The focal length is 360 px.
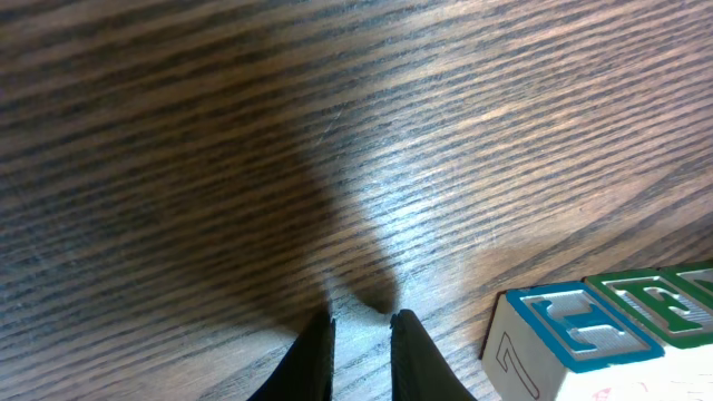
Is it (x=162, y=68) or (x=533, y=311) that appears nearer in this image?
(x=162, y=68)

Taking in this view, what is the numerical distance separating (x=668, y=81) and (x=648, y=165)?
23 mm

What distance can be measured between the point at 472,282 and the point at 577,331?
28mm

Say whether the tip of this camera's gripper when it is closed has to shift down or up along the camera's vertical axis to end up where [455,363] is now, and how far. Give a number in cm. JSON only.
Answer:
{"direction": "down", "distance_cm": 1.9}

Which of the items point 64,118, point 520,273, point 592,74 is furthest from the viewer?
point 520,273

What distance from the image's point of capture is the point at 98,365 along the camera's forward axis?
3.34 inches

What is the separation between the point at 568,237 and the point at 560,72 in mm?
48

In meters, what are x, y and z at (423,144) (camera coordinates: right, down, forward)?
(0.014, -0.013, 0.080)

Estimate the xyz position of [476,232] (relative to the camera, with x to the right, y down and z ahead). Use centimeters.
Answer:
(3.1, 0.8, 9.5)

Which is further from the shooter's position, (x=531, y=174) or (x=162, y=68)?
(x=531, y=174)

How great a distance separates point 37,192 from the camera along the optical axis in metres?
0.07

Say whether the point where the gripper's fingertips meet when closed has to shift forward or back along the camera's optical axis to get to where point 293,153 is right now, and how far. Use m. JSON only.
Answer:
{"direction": "back", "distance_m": 0.021}

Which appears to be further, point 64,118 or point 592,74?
point 592,74

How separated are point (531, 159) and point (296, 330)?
0.242 ft

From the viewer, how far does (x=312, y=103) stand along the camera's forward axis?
7.1 cm

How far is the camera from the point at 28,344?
3.08 inches

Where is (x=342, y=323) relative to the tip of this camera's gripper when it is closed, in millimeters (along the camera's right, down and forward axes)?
(-3, -1, 2)

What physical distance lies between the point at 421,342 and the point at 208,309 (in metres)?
0.05

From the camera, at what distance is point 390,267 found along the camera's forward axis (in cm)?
9.3

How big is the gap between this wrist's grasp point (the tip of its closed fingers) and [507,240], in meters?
0.05

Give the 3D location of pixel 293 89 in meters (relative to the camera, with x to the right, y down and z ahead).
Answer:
(-0.012, -0.021, 0.069)

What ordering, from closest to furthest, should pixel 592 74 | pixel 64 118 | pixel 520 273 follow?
pixel 64 118 → pixel 592 74 → pixel 520 273

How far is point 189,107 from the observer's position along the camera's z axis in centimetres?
6.6

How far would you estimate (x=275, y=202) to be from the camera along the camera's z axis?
0.08 m

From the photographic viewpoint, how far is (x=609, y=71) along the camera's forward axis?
0.08 m

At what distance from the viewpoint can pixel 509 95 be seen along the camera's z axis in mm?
80

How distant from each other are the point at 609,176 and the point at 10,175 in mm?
134
